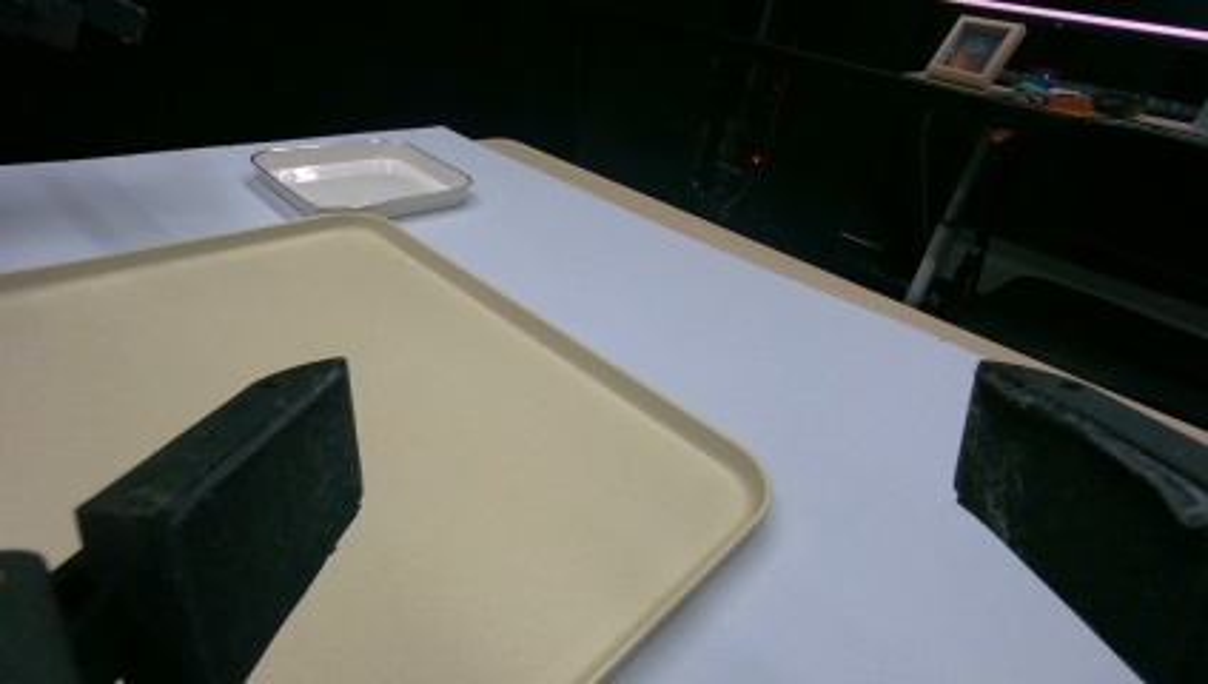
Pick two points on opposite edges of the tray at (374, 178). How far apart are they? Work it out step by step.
True size ~ 16.9 cm
Edges: (263, 178), (468, 178)
Apparent size = 468 - 263 = 205 px
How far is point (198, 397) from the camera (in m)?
0.293
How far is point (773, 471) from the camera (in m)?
0.307
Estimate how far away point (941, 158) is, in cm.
173.8
